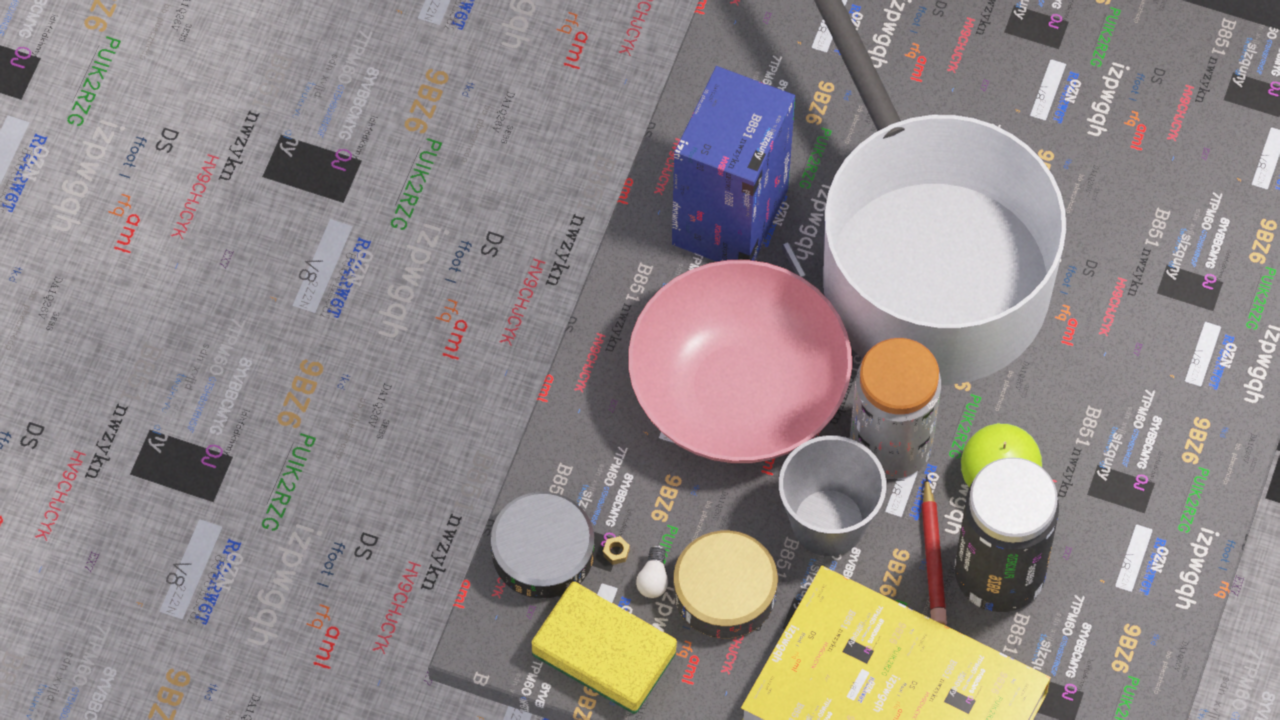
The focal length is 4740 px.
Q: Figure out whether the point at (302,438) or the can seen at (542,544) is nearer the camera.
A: the can seen at (542,544)
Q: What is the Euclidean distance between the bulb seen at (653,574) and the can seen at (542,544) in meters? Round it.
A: 0.1 meters
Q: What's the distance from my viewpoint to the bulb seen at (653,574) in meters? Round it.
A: 3.9 meters
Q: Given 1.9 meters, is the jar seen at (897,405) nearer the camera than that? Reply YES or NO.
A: NO
